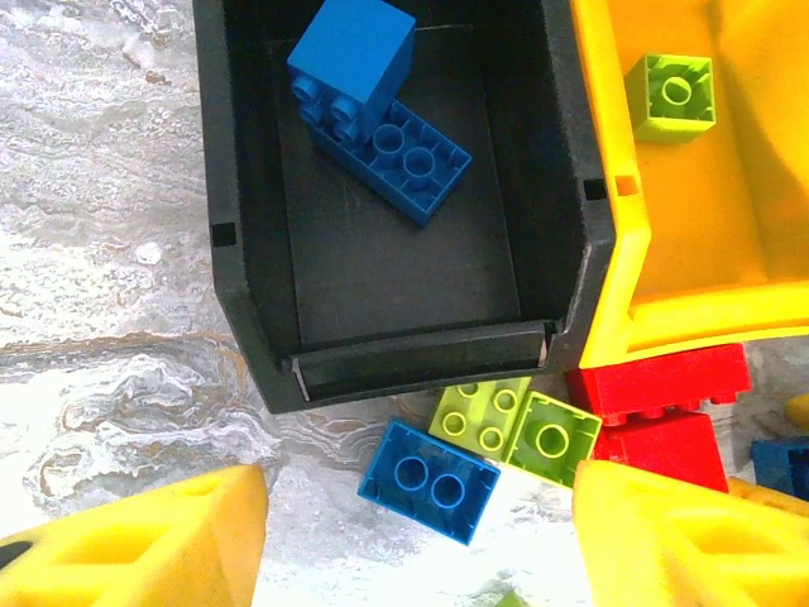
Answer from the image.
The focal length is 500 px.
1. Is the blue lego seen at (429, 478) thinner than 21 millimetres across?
no
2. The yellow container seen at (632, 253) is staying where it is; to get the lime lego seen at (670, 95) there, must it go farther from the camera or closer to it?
closer
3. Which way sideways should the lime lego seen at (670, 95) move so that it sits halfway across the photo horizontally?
left
